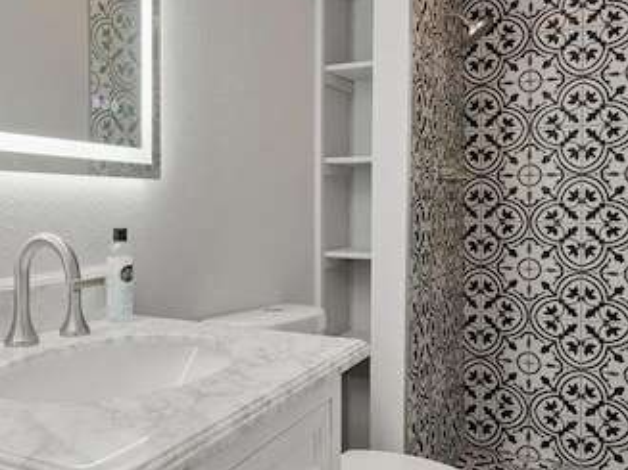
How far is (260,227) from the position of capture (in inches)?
77.9

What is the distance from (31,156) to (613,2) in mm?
2413

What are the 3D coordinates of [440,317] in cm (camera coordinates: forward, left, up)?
(251, -51, -33)

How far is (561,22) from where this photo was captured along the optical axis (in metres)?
2.65

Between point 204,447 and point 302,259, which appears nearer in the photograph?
point 204,447

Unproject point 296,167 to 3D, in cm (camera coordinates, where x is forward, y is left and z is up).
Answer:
(220, 7, 24)

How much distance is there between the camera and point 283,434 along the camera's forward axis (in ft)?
2.99

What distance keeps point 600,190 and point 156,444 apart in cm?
242

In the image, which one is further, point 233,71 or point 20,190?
point 233,71

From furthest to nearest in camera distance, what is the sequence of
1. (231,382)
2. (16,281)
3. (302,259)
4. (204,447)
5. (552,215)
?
1. (552,215)
2. (302,259)
3. (16,281)
4. (231,382)
5. (204,447)

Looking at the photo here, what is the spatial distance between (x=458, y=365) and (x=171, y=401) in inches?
85.5

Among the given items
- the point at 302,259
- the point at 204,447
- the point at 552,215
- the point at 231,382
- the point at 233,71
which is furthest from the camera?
the point at 552,215

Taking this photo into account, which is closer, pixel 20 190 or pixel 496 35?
pixel 20 190

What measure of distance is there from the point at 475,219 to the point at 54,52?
6.72 feet

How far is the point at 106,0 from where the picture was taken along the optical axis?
1.33 m

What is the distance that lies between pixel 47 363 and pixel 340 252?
4.79ft

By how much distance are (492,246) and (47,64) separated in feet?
6.90

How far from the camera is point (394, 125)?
84.5 inches

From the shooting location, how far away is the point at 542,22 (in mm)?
2677

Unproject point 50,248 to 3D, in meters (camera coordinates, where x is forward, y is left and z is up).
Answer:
(1.14, 0.50, -0.02)

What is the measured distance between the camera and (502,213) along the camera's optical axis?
2763 mm

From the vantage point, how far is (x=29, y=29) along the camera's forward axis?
1.17 m

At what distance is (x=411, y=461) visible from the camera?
1845 millimetres
